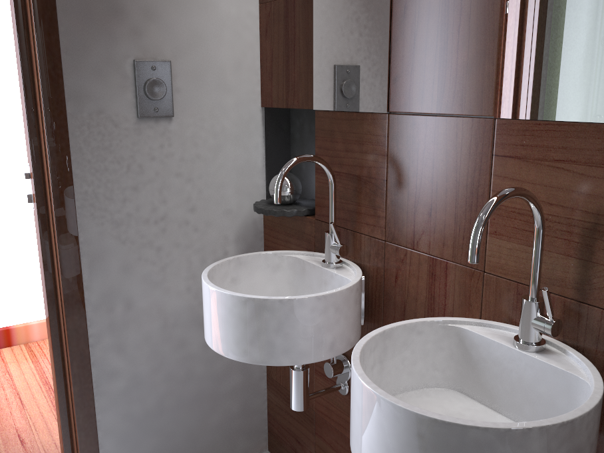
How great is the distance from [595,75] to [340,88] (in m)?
0.71

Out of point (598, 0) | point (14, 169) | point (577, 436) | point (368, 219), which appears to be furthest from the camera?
point (14, 169)

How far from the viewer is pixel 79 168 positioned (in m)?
1.66

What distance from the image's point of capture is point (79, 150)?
1653mm

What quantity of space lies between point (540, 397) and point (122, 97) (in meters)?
1.32

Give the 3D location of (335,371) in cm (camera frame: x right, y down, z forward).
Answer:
(10, 41, 167)

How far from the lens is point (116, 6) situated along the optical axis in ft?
5.36

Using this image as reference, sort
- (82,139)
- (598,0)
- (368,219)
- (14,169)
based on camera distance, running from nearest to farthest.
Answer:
(598,0) < (368,219) < (82,139) < (14,169)

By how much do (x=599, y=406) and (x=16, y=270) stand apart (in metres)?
2.95

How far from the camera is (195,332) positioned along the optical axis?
196 cm

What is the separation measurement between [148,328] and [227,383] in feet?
1.24

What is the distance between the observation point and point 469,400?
46.8 inches

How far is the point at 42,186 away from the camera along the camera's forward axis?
1.69 meters

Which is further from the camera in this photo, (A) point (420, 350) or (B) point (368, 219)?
(B) point (368, 219)

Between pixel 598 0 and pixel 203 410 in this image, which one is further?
pixel 203 410

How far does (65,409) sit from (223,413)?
0.53 metres

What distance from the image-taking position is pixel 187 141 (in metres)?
1.82

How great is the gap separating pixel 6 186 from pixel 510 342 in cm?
271

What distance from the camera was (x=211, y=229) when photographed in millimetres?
1922

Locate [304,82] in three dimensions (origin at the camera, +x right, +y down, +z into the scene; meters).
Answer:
(0.01, -0.41, 1.71)

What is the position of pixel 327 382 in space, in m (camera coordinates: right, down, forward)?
(0.08, 0.48, 1.80)

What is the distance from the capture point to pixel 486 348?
115 centimetres

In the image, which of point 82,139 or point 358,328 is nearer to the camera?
point 358,328
